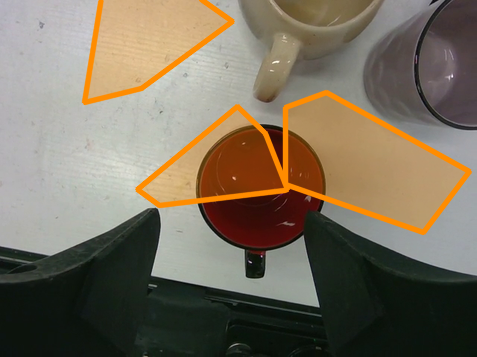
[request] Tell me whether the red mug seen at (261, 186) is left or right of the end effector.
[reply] Easy: right.
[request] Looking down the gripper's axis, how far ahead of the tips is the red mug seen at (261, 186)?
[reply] I'd say 92 mm.
